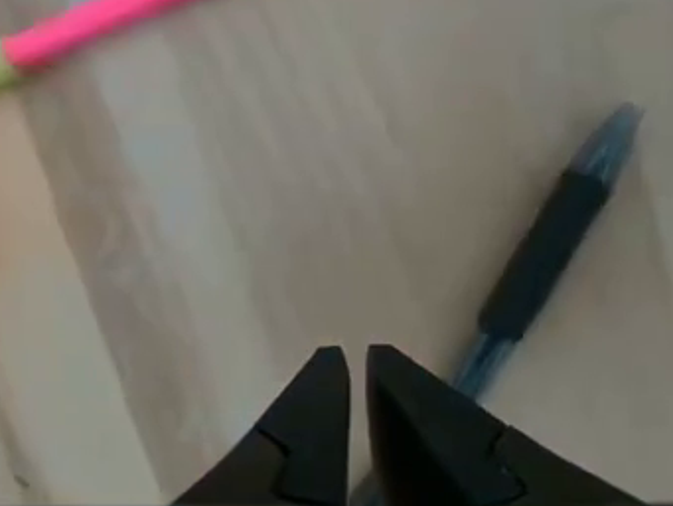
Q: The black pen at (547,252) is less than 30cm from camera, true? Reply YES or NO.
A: YES
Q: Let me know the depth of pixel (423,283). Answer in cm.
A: Somewhere near 15.6cm.
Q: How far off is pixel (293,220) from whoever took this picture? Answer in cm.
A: The camera is 15.8cm from pixel (293,220).
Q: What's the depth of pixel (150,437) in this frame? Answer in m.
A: Close to 0.180m.
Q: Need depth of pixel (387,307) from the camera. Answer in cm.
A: Estimated at 15.9cm.
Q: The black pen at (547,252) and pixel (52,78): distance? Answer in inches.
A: approx 5.1in
